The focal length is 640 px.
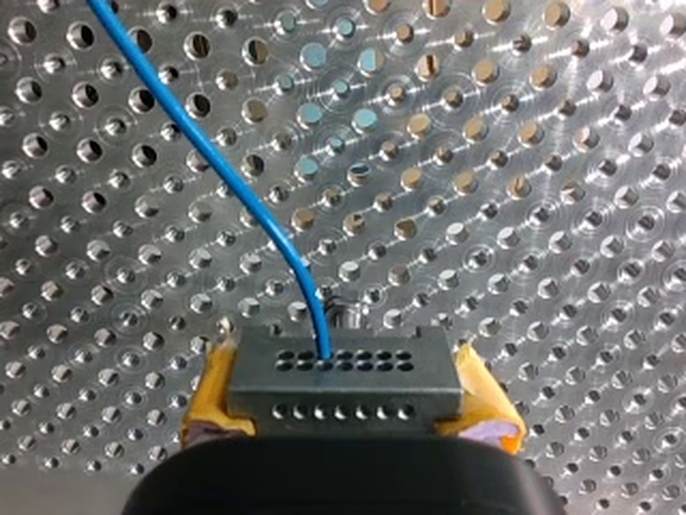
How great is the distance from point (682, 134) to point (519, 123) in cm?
5.9

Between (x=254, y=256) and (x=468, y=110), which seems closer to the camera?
(x=468, y=110)

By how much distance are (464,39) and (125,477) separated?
0.24 m

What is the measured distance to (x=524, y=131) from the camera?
0.24 m

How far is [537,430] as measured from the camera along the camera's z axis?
0.29 meters

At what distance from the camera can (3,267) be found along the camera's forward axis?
0.853 ft

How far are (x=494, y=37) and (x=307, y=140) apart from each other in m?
0.07

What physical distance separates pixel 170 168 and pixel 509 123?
0.414 feet

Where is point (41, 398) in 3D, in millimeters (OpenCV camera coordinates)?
(-134, 63, 286)

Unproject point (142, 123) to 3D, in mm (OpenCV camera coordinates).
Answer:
(-73, -49, 237)

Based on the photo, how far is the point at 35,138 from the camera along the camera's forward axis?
24.3 centimetres

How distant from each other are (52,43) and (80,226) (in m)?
0.07

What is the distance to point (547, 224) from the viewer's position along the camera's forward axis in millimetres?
252

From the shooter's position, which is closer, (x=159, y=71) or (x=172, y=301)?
(x=159, y=71)

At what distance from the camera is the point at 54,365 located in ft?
0.92

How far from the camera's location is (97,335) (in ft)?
0.90

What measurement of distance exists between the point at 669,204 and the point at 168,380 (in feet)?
0.71

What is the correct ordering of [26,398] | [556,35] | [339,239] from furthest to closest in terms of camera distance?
[26,398], [339,239], [556,35]

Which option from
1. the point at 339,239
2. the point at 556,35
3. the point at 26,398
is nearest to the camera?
the point at 556,35

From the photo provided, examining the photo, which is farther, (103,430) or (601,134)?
(103,430)

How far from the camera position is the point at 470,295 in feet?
0.87

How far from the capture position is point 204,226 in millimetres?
253

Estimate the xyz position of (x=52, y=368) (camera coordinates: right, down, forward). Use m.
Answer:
(-0.127, 0.048, 0.279)
